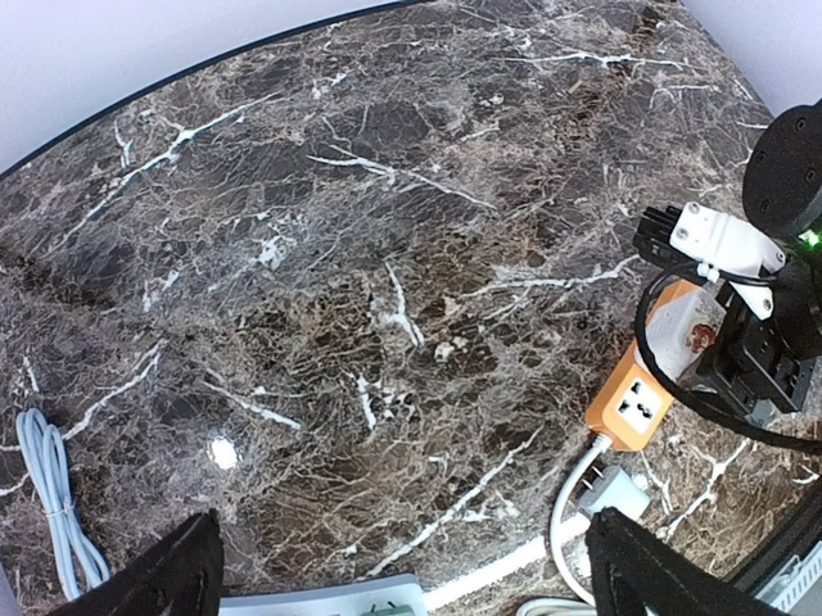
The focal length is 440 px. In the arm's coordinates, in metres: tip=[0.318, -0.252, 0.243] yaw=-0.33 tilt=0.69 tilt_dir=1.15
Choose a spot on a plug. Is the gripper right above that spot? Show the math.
Plug: pixel (614, 490)
Spot straight below the gripper: (385, 464)
Offset right in the image ≈ 0.171 m
Offset up in the image ≈ -0.031 m
Image right, in the arm's axes = (cos(yaw), sin(yaw)) = (cos(-0.33), sin(-0.33)) = (0.946, -0.324)
Image up, in the arm's axes = (-sin(yaw), cos(yaw)) = (0.324, 0.946)
Move = offset right × image right + offset up × image up = 0.171 × (0.946, -0.324) + (-0.031) × (0.324, 0.946) = (0.152, -0.085) m
Target = tip + move = (0.318, -0.252) + (0.152, -0.085) = (0.470, -0.337) m
Distance to move = √(0.152² + (-0.085)²) = 0.174 m
Lined up (within 0.02 m)? 0.174 ≥ 0.02, so no
